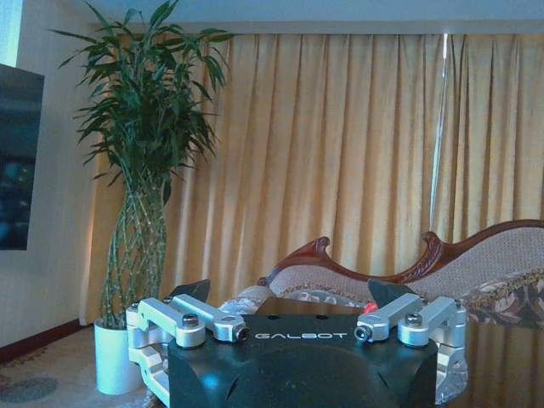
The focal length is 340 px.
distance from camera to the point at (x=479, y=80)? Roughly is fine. about 2.28 metres
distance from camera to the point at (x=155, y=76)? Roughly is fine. about 1.72 metres
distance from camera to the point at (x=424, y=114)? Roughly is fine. about 2.29 metres
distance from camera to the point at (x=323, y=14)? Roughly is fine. about 2.12 metres
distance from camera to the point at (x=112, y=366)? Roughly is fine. about 1.72 metres
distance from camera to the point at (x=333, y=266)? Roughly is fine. about 1.81 metres
